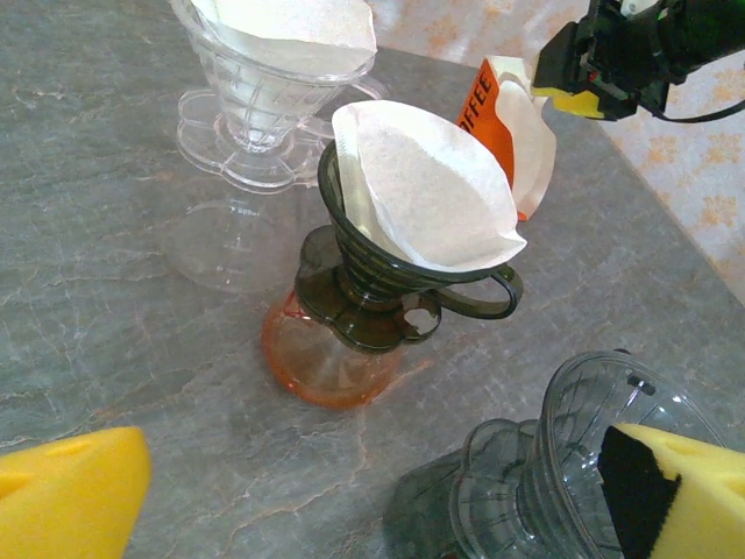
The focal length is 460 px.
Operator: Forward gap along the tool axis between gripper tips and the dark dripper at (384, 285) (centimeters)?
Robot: 13.7 centimeters
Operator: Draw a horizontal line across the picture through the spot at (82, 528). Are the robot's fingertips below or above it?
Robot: above
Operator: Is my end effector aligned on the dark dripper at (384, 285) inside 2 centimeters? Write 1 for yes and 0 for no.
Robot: 0
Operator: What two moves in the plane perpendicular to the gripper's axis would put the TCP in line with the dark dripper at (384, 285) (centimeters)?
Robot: right: 0.6 centimeters / down: 3.1 centimeters
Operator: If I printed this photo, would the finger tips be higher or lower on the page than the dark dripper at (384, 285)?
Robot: lower
